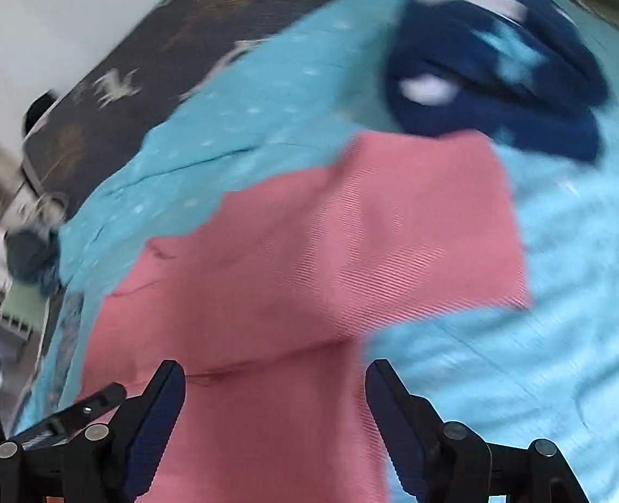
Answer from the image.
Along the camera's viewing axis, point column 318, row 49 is 58.5 centimeters out.
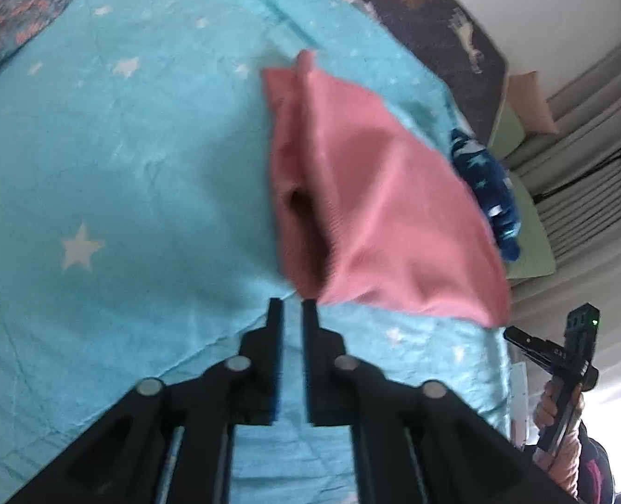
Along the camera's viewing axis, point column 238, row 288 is 13.2 centimeters out.
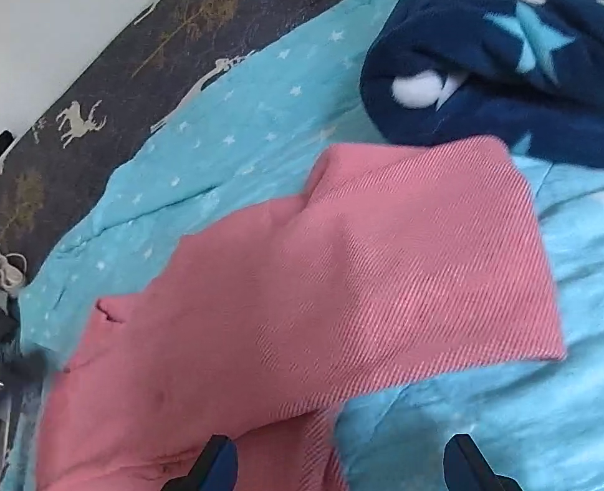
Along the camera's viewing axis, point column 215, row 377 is 19.7 centimeters out.
